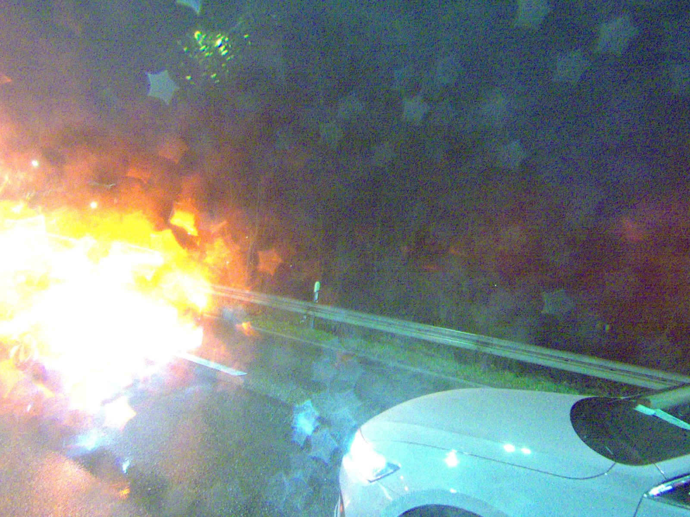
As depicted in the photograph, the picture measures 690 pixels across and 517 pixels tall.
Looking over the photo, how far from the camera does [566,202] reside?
25856 mm

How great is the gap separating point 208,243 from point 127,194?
744 centimetres

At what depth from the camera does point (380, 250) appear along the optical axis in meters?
16.0

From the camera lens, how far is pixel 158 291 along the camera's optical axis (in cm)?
466

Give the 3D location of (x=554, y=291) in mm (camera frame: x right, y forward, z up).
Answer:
(12126, 24806, -1864)

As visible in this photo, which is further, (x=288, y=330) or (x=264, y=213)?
(x=264, y=213)

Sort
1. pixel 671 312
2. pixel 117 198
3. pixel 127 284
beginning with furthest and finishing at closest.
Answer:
pixel 117 198 → pixel 671 312 → pixel 127 284

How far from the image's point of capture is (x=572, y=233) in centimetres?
2419

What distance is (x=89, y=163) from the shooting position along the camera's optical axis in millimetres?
34538

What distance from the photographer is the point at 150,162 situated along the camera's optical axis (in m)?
37.0

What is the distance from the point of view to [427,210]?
1375cm

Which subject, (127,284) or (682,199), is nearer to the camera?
(127,284)

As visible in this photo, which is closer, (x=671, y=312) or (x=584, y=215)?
(x=671, y=312)

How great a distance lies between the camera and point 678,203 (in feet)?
42.5

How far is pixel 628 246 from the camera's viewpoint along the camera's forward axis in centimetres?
1382

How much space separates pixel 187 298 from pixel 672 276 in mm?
13112

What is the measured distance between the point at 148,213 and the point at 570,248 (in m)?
23.2

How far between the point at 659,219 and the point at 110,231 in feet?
76.0

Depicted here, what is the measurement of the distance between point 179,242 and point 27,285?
14.2 metres

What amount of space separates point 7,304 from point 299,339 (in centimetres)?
569

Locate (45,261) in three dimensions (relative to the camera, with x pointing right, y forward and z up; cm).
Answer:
(-325, 455, -3)

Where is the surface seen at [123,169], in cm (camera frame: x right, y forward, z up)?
(-1818, 3475, 706)

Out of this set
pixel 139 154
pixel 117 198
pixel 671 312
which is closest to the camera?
pixel 671 312
